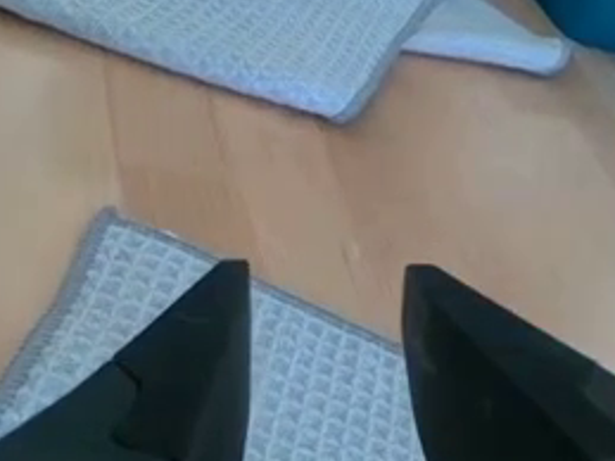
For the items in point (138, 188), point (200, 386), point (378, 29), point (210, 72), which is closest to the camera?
point (200, 386)

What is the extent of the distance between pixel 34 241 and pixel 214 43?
128mm

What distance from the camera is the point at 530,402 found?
0.070m

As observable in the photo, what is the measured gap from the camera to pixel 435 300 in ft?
0.303

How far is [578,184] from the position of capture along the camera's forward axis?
406 millimetres

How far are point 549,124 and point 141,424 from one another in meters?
0.408

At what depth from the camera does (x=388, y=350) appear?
0.264 metres

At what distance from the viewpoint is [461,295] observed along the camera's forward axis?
94mm

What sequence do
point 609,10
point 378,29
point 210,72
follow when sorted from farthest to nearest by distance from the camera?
point 609,10
point 378,29
point 210,72

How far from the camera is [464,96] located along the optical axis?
1.349ft

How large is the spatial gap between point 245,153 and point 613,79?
0.326 metres

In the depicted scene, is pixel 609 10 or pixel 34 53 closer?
pixel 34 53

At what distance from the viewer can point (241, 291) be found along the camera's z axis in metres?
0.094

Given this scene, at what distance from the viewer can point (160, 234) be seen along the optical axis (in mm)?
252

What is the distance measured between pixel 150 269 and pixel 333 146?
117mm

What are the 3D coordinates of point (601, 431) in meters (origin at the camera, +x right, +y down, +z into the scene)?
(0.024, 0.016, 0.065)

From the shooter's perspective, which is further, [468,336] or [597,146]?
[597,146]

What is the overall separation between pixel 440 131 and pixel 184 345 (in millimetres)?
315

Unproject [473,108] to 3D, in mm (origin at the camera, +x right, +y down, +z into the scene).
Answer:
(86, -65, 409)

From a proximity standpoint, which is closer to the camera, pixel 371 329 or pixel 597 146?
pixel 371 329

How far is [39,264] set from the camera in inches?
8.87

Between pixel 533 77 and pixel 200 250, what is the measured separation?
0.288 m

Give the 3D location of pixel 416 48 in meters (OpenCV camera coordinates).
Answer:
(0.058, -0.098, 0.417)
